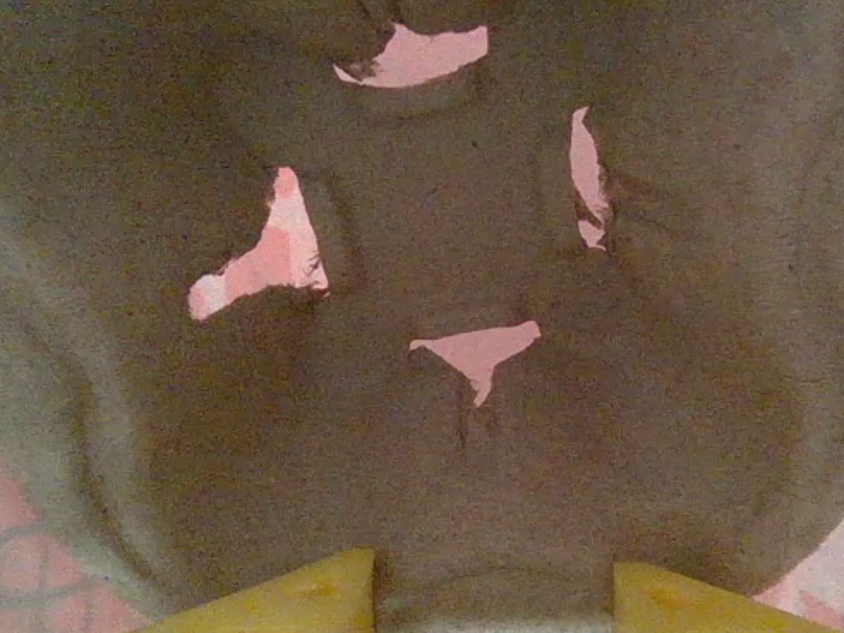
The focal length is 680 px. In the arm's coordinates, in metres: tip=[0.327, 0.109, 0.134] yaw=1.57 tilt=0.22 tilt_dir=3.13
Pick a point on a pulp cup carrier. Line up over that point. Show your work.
Pulp cup carrier: at (493, 223)
Spot straight below the gripper: (496, 592)
Error right in the image ~ 0.000 m
Error up in the image ~ 0.048 m
Image right, in the arm's axes = (cos(yaw), sin(yaw)) = (cos(1.57), sin(1.57)) = (0.001, 1.000)
Image up, in the arm's axes = (-sin(yaw), cos(yaw)) = (-1.000, 0.001)
Move = error right * image right + error up * image up = 0.000 * (0.001, 1.000) + 0.048 * (-1.000, 0.001) = (-0.048, 0.000) m
New position = tip + move = (0.327, 0.109) + (-0.048, 0.000) = (0.279, 0.109) m
Distance to move = sqrt((-0.048)**2 + 0.000**2) = 0.048 m
Lined up before the move (within 0.02 m)? 0.048 >= 0.02, so no
